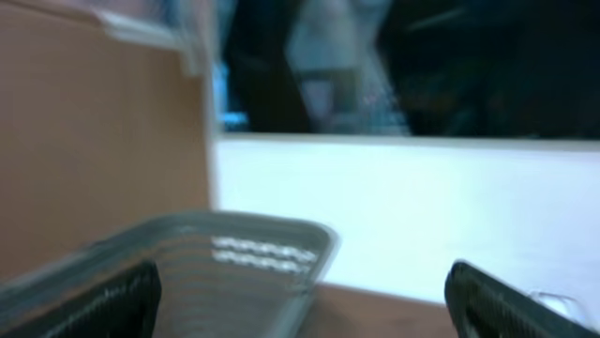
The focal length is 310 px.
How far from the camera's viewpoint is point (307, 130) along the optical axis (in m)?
0.736

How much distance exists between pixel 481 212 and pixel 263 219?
0.463 meters

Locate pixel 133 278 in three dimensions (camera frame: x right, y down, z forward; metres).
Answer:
(-0.047, 0.031, 0.085)

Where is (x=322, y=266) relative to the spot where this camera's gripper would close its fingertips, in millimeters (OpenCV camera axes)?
(22, 68, 226)

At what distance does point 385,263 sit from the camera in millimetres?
712

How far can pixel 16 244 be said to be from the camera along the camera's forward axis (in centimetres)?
40.1

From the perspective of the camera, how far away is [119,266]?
0.387 metres

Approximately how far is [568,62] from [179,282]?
787 millimetres

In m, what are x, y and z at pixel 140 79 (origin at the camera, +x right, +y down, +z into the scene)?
(-0.303, -0.169, 0.566)

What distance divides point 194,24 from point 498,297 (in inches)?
30.48

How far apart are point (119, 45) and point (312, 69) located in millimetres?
386

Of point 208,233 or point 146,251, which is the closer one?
point 146,251

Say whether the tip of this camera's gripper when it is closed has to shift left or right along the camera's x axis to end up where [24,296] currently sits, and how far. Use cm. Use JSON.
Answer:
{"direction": "left", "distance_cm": 26.9}

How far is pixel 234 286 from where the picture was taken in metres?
0.467

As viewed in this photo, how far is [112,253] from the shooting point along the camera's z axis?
378mm

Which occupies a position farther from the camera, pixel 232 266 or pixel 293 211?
pixel 293 211

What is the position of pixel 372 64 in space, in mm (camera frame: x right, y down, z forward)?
(155, -230, 664)

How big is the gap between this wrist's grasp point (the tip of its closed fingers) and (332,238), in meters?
0.287

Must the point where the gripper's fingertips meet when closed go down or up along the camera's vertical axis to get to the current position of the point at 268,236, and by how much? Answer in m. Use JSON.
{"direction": "down", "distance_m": 0.061}

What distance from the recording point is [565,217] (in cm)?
57.9

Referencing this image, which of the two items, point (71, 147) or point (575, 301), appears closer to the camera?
point (71, 147)

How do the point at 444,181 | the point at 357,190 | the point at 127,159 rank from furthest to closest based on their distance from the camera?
the point at 357,190
the point at 444,181
the point at 127,159

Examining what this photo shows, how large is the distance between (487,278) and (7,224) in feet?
1.754

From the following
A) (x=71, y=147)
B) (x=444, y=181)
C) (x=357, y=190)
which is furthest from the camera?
(x=357, y=190)

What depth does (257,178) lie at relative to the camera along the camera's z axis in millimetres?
776

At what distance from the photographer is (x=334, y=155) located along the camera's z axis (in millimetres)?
707

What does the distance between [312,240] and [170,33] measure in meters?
0.521
